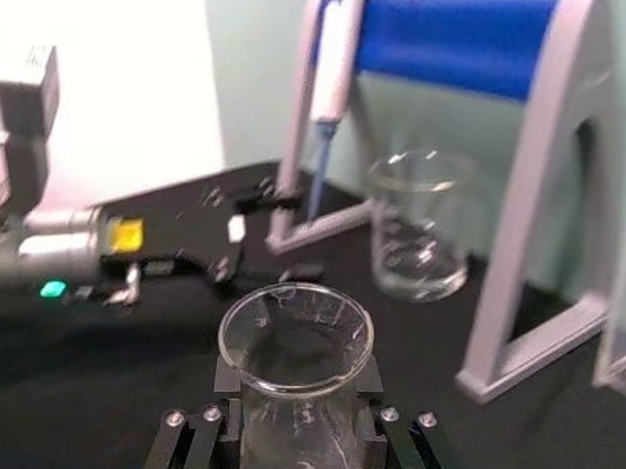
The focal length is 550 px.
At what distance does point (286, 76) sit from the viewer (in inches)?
31.90

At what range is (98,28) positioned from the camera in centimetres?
90.7

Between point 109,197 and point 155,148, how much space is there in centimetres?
13.5

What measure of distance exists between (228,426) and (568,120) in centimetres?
29.2

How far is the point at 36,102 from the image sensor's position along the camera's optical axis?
0.838 ft

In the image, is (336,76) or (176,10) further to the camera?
(176,10)

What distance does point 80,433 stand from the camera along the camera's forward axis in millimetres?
381

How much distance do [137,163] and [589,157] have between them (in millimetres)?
863

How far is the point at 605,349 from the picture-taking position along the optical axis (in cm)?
39.8

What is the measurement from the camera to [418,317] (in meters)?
0.488

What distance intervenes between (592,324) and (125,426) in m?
0.364

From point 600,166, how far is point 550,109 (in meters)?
0.080

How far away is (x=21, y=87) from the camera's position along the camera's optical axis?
24.8 cm

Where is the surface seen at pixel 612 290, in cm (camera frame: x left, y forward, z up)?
(-23.6, 44.9, -4.3)

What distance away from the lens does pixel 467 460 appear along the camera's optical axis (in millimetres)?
355

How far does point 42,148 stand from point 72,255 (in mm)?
83

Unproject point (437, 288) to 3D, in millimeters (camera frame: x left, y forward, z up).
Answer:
(-112, 508, -49)

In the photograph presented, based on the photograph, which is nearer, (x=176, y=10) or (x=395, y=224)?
(x=395, y=224)

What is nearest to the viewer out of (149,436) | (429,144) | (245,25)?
(149,436)

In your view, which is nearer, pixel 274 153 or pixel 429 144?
pixel 429 144

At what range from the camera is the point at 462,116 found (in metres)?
0.544

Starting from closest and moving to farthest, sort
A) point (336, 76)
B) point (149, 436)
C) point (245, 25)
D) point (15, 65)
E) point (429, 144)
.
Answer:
point (15, 65) < point (149, 436) < point (336, 76) < point (429, 144) < point (245, 25)

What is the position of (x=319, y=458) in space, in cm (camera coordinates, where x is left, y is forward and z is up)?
(-0.2, 14.5, -5.8)
